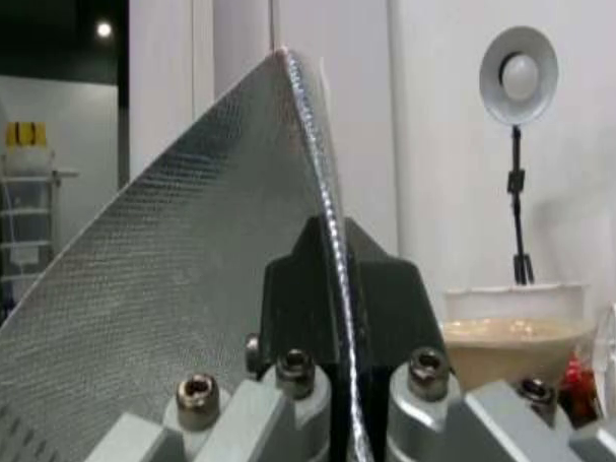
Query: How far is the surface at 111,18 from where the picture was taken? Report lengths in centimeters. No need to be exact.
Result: 487
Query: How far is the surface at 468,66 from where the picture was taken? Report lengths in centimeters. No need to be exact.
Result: 128
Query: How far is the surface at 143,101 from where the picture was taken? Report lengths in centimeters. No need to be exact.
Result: 137
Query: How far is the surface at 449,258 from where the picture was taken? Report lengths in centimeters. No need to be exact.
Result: 137
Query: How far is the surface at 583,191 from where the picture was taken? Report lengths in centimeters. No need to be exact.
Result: 100
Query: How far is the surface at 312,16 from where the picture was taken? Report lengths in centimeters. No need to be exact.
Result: 144
